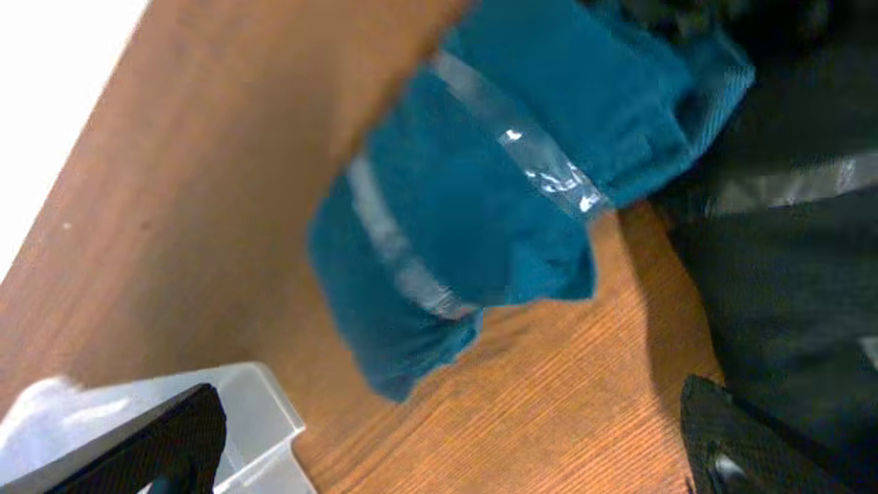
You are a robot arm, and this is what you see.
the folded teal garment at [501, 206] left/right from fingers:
0.028 m right.
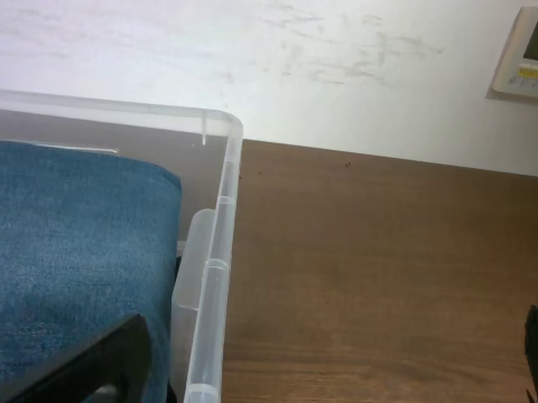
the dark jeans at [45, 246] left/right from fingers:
0.146 m left.
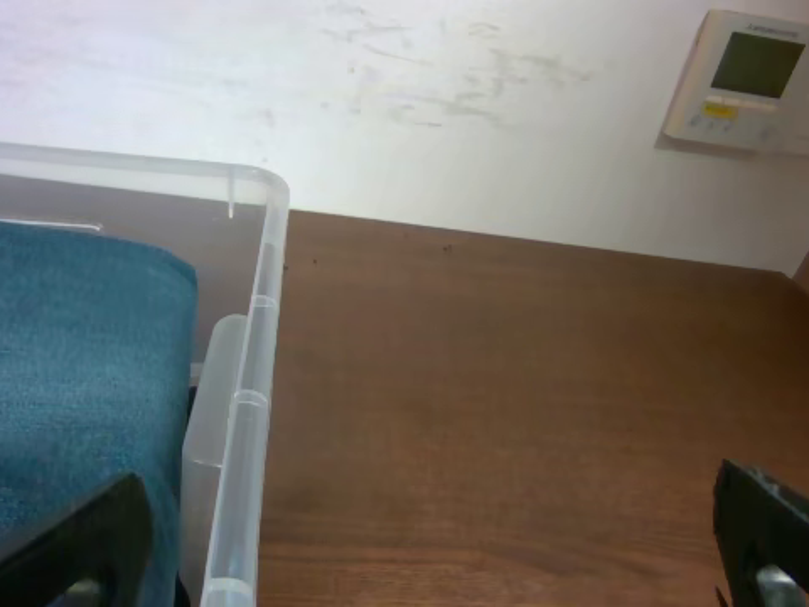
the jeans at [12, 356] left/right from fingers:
0.147 m left.
